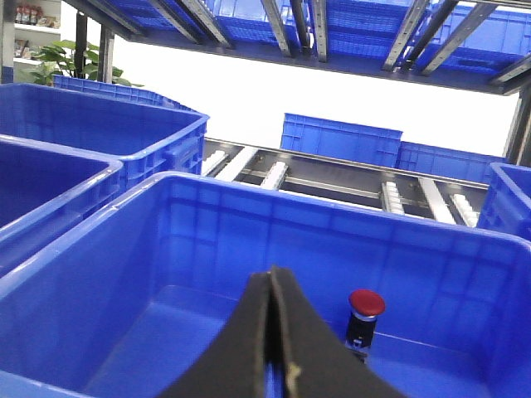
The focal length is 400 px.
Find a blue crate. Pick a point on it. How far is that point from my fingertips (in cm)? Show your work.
Where the fingertips would meet: at (271, 300), depth ≈ 11.7 cm
Blue crate: at (316, 136), depth ≈ 115.1 cm
Ahead = object depth - fingertip depth = 115.1 - 11.7 = 103.4 cm
Right of the fingertips ≈ 13.5 cm
Down from the fingertips ≈ -18.5 cm
Total distance = sqrt(ahead^2 + right^2 + down^2) = sqrt(103.4^2 + 13.5^2 + (-18.5)^2) = 105.9 cm
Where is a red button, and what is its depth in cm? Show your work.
Pixel: (367, 303)
Opposite edges: (350, 303), (384, 303)
Span in pixels = 384 - 350 = 34 px
Real span ≈ 3.6 cm
Depth = focal length * real span / span in pixels = 400 * 3.6 / 34 = 42.4 cm
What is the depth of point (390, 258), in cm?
44.9
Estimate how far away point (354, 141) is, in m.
1.13
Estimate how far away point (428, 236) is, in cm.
43.1
